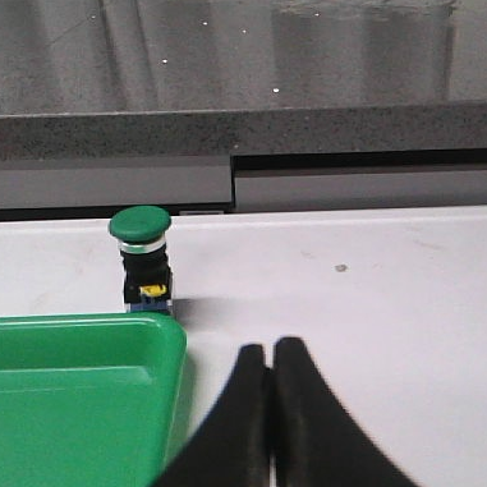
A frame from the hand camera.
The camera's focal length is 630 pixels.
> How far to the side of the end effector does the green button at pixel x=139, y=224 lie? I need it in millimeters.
Left: 83 mm
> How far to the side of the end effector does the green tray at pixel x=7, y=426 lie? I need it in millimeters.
Left: 147 mm
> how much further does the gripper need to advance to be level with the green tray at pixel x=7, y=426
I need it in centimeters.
18.7 cm
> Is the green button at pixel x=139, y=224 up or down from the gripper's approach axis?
Down
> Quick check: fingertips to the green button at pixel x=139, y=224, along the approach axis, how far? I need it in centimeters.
26.4 cm
